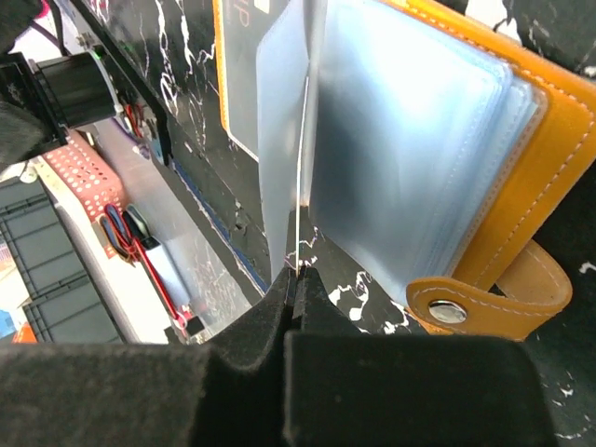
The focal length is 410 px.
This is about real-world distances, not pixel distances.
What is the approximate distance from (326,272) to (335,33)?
12.7 centimetres

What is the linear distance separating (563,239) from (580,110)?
0.04m

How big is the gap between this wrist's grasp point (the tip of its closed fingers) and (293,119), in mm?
60

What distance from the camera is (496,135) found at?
9.0 centimetres

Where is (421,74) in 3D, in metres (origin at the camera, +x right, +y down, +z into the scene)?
(0.031, -0.037, 0.100)

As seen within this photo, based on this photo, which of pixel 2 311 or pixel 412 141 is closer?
pixel 412 141

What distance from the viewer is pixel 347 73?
12.3 centimetres

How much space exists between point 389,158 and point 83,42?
0.44m

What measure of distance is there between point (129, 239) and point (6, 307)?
78.98 inches

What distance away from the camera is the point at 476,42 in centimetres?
9.1

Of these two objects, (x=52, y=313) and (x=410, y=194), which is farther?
(x=52, y=313)

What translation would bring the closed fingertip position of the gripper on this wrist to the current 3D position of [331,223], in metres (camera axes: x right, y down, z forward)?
(0.014, -0.019, 0.016)

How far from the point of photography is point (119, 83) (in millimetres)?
388

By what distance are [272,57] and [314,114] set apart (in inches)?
1.03

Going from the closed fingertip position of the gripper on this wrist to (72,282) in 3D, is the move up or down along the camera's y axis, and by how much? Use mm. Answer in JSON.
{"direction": "down", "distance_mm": 307}

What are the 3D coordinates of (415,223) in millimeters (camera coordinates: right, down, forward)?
(36, 0, 123)

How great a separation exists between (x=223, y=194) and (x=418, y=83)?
0.728 feet

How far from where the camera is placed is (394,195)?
0.13 m

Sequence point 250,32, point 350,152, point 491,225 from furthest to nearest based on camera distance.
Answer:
point 250,32 > point 350,152 > point 491,225

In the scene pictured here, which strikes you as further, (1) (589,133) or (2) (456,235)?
(2) (456,235)

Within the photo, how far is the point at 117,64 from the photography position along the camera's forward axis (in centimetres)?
37.4

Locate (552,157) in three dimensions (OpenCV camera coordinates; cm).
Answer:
(5.6, -1.4, 8.5)

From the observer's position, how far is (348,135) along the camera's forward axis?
0.441ft

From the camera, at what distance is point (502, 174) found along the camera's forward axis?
9.4cm

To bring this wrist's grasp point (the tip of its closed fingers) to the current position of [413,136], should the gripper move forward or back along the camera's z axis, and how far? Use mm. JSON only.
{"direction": "back", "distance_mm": 39}

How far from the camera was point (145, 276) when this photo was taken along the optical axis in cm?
80.0

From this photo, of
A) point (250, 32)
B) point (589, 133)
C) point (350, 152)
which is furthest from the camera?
point (250, 32)
